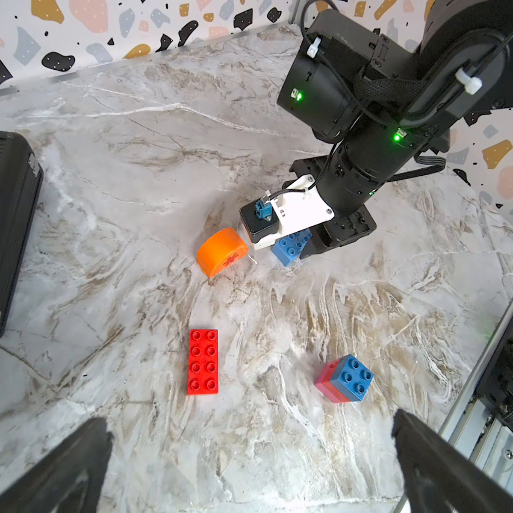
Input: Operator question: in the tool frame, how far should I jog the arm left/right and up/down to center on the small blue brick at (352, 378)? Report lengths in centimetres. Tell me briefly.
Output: It's 10.3 cm right and 14.2 cm down.
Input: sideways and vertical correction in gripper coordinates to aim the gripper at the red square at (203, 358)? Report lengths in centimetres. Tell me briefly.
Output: Move 5.2 cm left and 13.6 cm down.
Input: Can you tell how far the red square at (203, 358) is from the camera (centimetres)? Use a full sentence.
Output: From the viewpoint of this photo, the red square at (203, 358) is 31.1 cm away.
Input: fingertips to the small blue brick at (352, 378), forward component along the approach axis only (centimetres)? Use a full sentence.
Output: Ignoring sideways offset, the small blue brick at (352, 378) is ahead of the fingertips along the gripper's axis by 15.3 cm.
